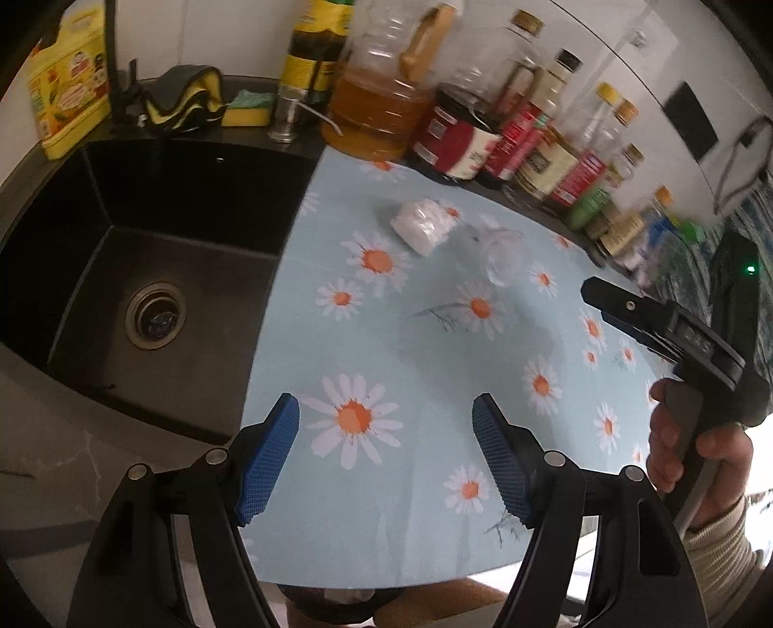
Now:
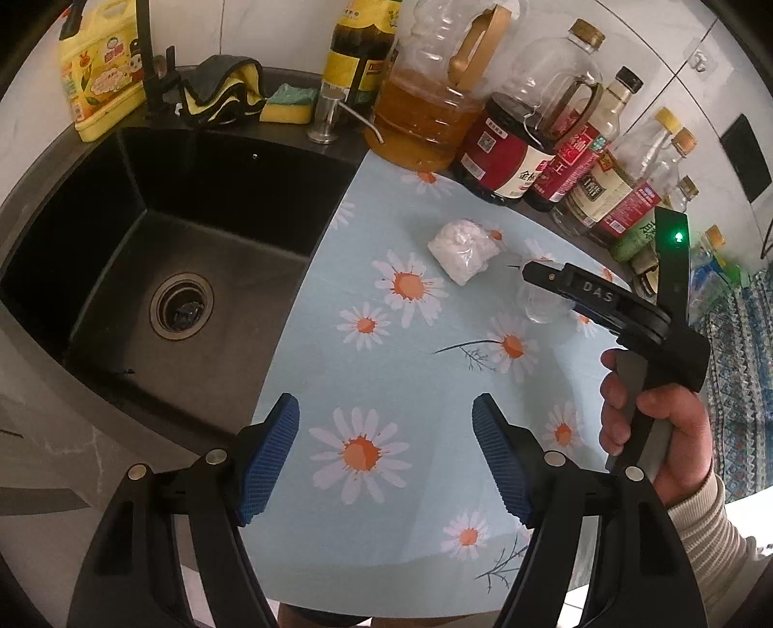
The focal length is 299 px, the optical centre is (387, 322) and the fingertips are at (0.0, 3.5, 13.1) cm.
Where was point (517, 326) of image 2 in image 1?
[483, 291]
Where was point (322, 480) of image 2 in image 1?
[320, 448]
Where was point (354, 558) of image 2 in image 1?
[360, 522]
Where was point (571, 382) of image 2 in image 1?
[541, 339]
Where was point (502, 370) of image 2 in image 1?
[474, 330]
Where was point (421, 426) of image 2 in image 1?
[406, 385]
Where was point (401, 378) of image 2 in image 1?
[381, 343]
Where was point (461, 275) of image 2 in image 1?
[425, 247]
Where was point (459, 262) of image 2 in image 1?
[422, 236]
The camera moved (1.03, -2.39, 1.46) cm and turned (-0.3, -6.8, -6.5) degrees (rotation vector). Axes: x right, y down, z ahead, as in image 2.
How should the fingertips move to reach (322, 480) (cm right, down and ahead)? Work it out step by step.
Match in image 1: (320, 448)
Lens distortion: too large to triangulate
Estimated depth ~ 16.4 cm
Right of the camera ~ -4.1 cm
Down from the camera ~ 9.8 cm
From the fingertips = (right, down, depth) - fingertips = (-4.1, 9.8, 16.4) - (0.0, 3.5, 13.1) = (-4.1, 6.3, 3.3) cm
Between the fingers? no
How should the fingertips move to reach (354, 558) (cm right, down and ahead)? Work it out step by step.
Match in image 1: (360, 522)
Lens distortion: too large to triangulate
Estimated depth ~ 14.7 cm
Right of the camera ~ -2.1 cm
Down from the camera ~ 15.1 cm
From the fingertips = (right, down, depth) - fingertips = (-2.1, 15.1, 14.7) - (0.0, 3.5, 13.1) = (-2.1, 11.6, 1.6) cm
Between the fingers? no
